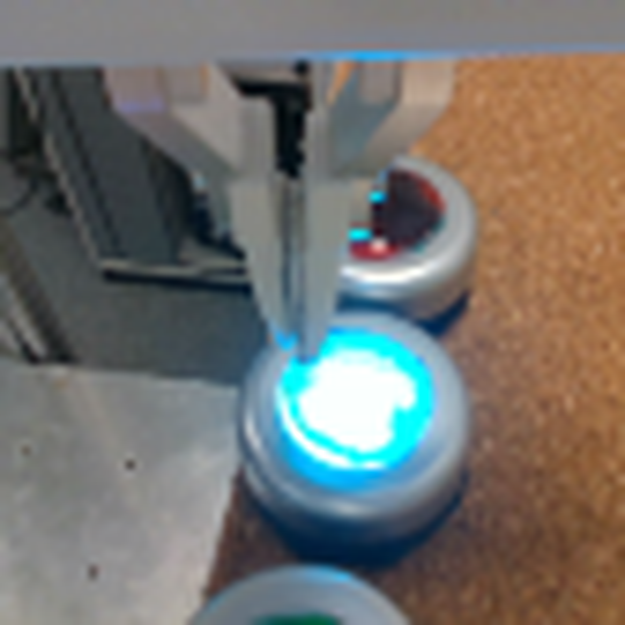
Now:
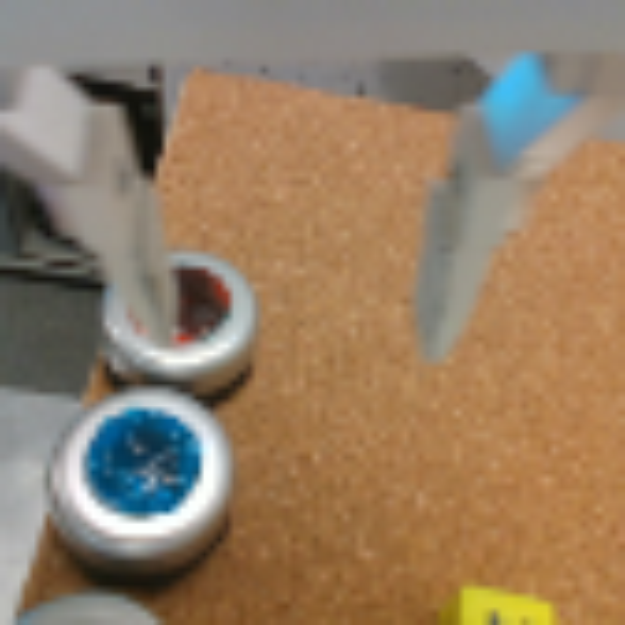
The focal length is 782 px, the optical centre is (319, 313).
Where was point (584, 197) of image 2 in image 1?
out of view
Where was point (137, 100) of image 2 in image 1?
[286, 95]
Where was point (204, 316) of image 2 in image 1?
[410, 225]
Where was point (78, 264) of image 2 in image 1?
[230, 268]
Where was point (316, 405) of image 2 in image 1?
[557, 338]
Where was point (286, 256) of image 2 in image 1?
[495, 166]
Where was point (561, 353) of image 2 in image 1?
out of view
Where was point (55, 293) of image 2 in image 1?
[212, 298]
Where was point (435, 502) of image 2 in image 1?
out of view
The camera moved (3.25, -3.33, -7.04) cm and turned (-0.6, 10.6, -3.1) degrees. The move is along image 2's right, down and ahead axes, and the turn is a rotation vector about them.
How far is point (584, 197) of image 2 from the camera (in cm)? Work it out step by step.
In image 1: out of view, so can't triangulate
Depth by eye ≈ 46.3 cm
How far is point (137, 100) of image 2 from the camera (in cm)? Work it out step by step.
In image 1: (286, 95)
Lens distortion: small
Corrected for the turn = (286, 95) rotated by (0.6, -10.6, 3.1) degrees = (151, 75)
Parallax in y = 75 − 100 = -25 px
Pixels from centre = 75 − 313 = -238 px
Depth = (focal length × move down − pixels from centre × move ahead) ÷ parallax = (782 × (-3.33) − (-238) × (-7.04)) ÷ (-25) = (-2604.06 − 1675.52) ÷ (-25) = -4279.58 ÷ (-25) = 171.2 cm
